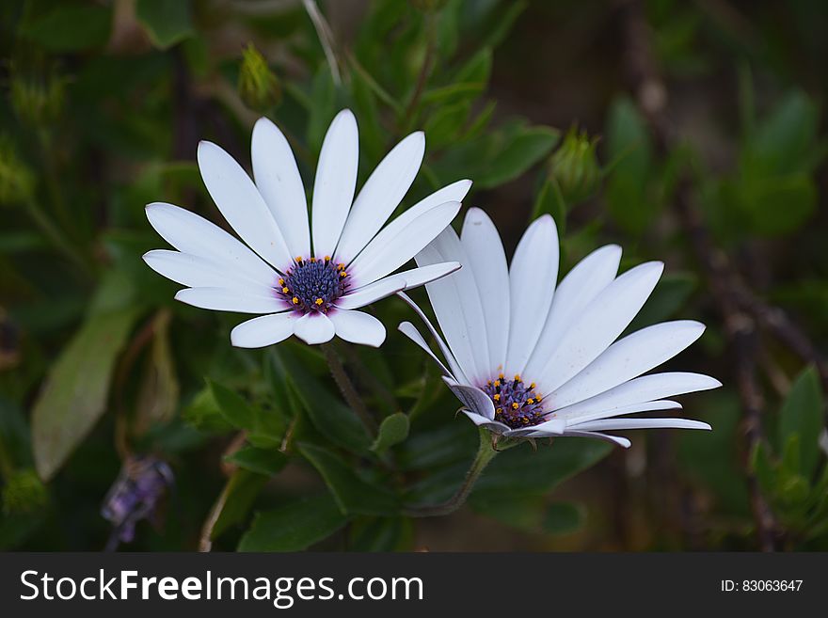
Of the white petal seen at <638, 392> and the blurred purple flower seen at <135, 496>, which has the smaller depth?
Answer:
The white petal
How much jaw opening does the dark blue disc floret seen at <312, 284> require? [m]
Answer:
0.014 m
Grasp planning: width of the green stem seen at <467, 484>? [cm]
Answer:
0.2 cm
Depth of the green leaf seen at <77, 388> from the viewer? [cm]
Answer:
31.9 cm
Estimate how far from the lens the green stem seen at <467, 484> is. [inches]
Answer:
10.1 in
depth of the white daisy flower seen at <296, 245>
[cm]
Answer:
26.3 cm
